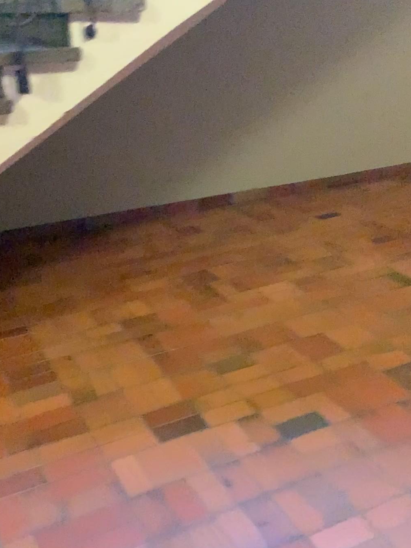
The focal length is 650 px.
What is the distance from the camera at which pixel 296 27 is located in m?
4.77

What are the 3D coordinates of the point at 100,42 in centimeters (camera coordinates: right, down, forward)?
(-42, -93, 262)

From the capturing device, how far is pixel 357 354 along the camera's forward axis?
9.51ft

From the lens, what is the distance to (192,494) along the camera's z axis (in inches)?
82.3

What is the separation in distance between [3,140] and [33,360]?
991mm

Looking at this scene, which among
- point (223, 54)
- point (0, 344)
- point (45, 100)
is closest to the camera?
point (45, 100)

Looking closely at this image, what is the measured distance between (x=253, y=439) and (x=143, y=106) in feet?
9.58

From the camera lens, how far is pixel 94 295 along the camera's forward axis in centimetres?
356

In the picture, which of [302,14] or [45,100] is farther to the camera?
[302,14]

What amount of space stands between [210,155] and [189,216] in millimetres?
531

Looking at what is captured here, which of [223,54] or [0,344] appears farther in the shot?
[223,54]

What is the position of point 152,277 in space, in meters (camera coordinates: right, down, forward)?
(-0.31, 0.02, 3.77)

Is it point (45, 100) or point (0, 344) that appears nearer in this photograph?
point (45, 100)

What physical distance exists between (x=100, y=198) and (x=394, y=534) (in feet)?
11.0

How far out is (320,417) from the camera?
246 cm

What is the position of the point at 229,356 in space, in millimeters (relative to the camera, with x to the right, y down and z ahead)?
(106, 374, 2904)

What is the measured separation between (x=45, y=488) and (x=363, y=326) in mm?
1700

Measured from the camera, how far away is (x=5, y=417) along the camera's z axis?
2.51 m

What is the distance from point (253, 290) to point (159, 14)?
153 cm

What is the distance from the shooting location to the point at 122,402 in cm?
260

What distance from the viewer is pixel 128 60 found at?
2682 millimetres

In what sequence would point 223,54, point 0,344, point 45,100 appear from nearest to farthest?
point 45,100, point 0,344, point 223,54

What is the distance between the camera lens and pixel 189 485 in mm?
2131
